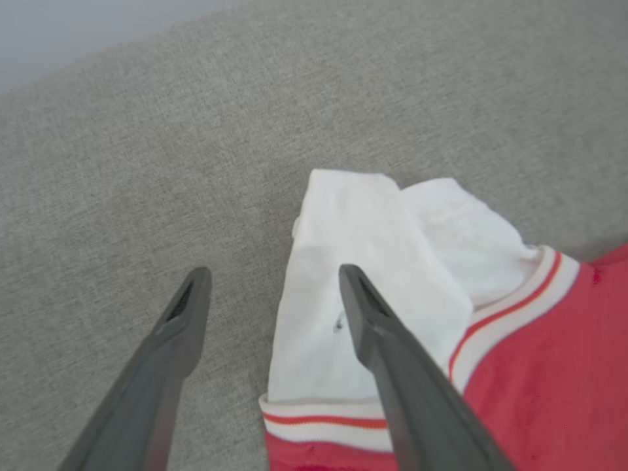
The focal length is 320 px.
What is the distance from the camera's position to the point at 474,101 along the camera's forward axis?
0.190 m

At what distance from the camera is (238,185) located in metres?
0.168

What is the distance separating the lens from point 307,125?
0.579ft

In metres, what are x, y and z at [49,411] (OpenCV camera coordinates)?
(-0.129, 0.087, 0.142)

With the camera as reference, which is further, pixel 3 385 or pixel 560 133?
pixel 560 133

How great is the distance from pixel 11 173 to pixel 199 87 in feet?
0.375

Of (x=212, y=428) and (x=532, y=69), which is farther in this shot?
(x=532, y=69)

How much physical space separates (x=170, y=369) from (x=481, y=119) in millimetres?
199

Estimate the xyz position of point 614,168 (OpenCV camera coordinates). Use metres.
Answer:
(0.171, -0.038, 0.193)

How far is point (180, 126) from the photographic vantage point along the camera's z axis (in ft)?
0.554

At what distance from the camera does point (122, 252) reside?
156 mm

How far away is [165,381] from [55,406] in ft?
0.434

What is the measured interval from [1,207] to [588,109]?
13.36 inches

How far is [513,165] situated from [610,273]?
2.77 inches

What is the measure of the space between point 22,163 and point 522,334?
0.880ft

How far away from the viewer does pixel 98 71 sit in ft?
0.559

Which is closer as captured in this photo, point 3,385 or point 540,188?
point 3,385

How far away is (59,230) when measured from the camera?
15.4 cm

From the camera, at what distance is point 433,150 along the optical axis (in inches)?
7.17

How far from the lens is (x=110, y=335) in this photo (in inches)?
5.91

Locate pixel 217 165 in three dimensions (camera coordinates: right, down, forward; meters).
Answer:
(-0.052, -0.038, 0.168)
